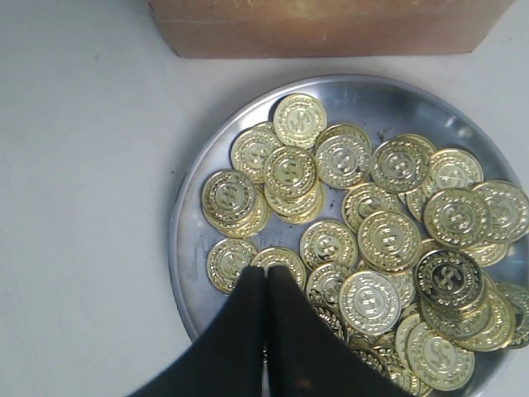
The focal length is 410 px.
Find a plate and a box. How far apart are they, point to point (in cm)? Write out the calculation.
Plate: pixel (388, 107), depth ≈ 25.2 cm
Box: pixel (197, 28), depth ≈ 23.8 cm
Offset across the image ≈ 12.4 cm
Depth offset = 25.2 - 23.8 = 1.4 cm
Total distance = √(offset across the image² + depth offset²) = √(12.4² + 1.4²) = 12.5 cm
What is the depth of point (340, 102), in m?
0.256
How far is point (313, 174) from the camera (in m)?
0.248
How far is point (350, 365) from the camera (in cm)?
7.0
